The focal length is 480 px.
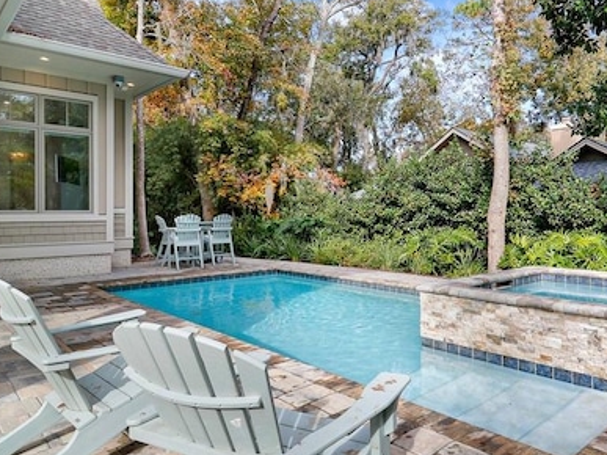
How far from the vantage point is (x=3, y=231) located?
807 cm

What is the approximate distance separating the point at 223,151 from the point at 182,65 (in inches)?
97.9

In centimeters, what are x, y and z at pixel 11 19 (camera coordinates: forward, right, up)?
(607, -328, 239)

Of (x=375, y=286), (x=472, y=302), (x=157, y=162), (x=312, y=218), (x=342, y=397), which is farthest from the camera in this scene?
(x=157, y=162)

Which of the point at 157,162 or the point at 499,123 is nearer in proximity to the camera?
the point at 499,123

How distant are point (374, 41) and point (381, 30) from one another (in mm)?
729

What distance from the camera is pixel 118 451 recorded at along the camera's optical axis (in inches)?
104

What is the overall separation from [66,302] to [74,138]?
3.28m

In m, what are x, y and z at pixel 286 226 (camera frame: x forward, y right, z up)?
(12.32, -0.37, 0.03)

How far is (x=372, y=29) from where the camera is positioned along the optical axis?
2310 centimetres

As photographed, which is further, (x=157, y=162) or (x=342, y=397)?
(x=157, y=162)

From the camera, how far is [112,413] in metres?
2.24

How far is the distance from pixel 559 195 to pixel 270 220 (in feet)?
24.4

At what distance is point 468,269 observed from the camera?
26.2ft

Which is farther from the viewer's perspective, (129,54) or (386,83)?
(386,83)

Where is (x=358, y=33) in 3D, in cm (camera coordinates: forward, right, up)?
(2341, 277, 954)

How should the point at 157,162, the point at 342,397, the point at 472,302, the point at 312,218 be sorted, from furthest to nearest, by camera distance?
1. the point at 157,162
2. the point at 312,218
3. the point at 472,302
4. the point at 342,397

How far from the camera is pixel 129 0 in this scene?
13106 mm

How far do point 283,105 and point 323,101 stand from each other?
379 inches

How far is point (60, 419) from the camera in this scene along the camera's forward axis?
2.58 metres

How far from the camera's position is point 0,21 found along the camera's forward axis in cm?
620

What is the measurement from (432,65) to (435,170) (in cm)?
1514

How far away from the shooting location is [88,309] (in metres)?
6.09
